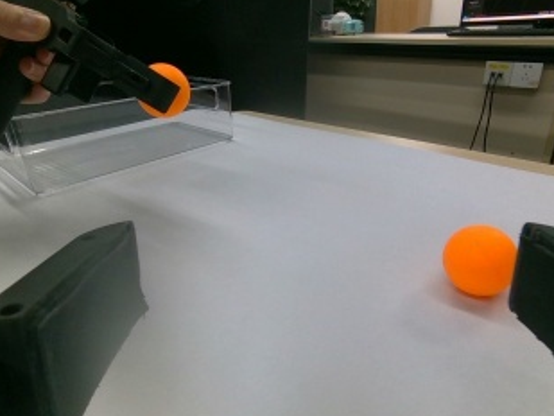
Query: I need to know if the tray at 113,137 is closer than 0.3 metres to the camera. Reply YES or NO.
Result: NO
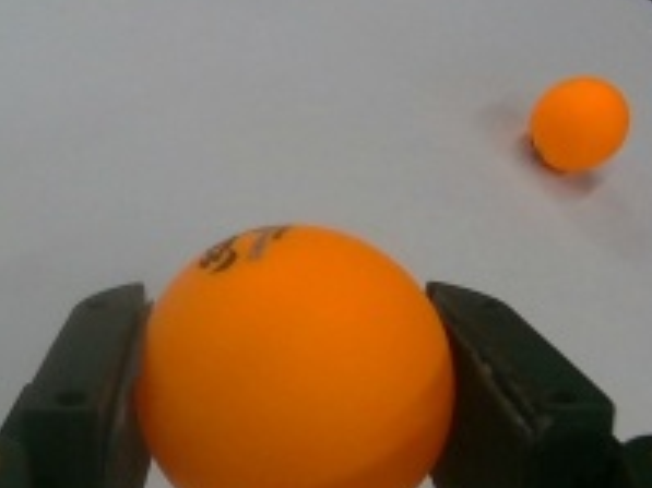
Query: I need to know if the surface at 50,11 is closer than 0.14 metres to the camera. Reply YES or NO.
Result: NO
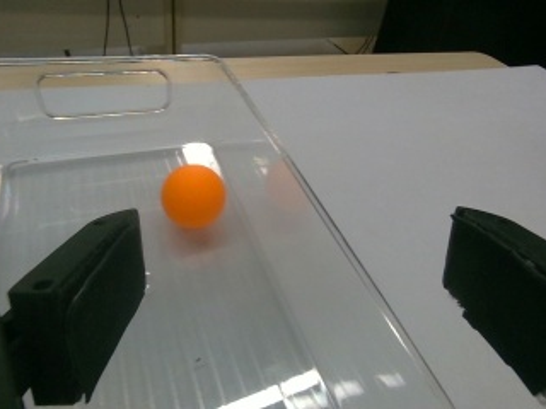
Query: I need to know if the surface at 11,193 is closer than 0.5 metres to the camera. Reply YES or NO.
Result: YES
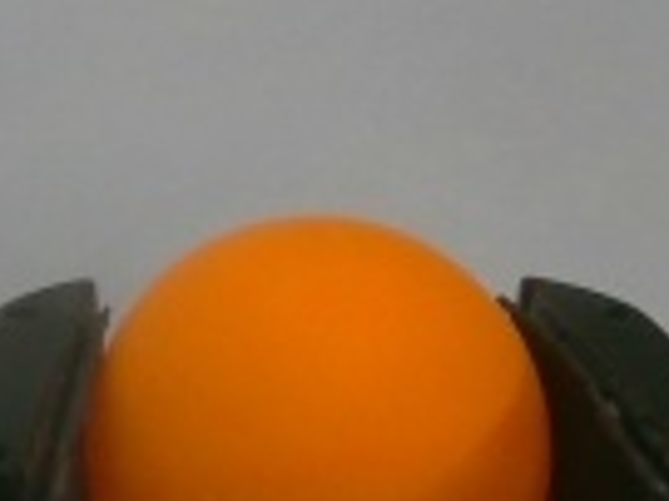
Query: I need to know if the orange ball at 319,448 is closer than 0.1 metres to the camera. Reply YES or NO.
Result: YES
